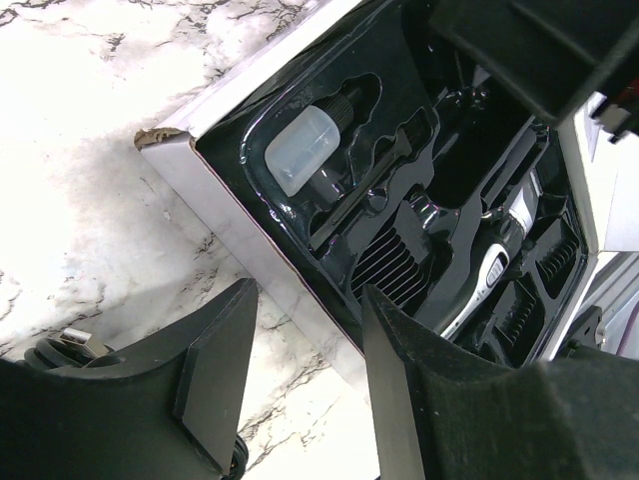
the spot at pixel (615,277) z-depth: 52.7 centimeters
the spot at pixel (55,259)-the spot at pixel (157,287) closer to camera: the spot at pixel (55,259)
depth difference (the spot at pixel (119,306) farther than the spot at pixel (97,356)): 2.4 centimeters
